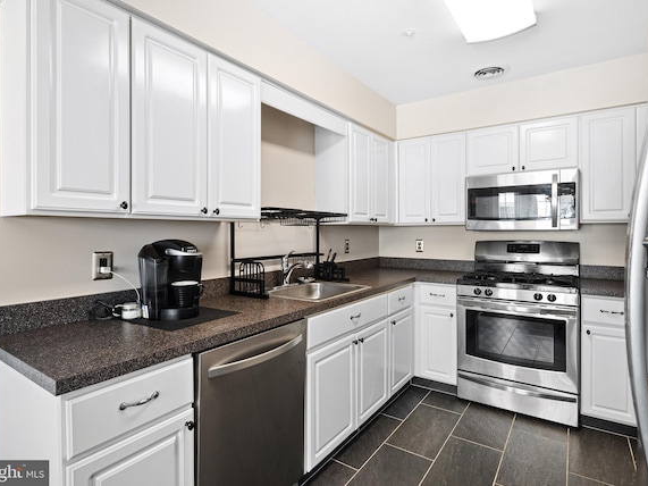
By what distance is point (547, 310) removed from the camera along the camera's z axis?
2505 mm

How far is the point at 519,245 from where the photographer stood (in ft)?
10.2

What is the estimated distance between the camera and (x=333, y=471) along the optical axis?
202 centimetres

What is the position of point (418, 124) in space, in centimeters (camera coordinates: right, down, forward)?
(86, -108, 344)

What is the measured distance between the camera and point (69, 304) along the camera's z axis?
161 centimetres

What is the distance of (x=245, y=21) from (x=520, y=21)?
147 centimetres

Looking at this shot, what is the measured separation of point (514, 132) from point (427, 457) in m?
2.44

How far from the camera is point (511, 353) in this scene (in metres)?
2.65

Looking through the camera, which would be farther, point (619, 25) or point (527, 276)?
point (527, 276)

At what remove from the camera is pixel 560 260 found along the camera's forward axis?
9.69 feet

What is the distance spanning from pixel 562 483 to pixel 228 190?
7.43 ft

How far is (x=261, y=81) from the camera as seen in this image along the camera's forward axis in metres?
2.13

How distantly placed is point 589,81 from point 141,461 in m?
3.44

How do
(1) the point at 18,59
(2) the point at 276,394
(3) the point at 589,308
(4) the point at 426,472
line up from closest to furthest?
(1) the point at 18,59 < (2) the point at 276,394 < (4) the point at 426,472 < (3) the point at 589,308

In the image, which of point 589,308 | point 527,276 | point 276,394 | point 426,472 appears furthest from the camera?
point 527,276

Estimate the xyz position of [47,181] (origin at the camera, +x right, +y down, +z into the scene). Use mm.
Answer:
(-934, -209, 1304)

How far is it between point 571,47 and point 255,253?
247cm

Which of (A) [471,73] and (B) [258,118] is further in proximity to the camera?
(A) [471,73]

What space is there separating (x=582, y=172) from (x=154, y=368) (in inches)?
118

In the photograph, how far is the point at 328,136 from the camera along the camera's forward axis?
9.61ft

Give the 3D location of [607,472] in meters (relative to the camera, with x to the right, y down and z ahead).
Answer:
(1.51, 1.22, 1.98)

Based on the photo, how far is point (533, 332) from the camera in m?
2.57

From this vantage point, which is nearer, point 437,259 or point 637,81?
point 637,81
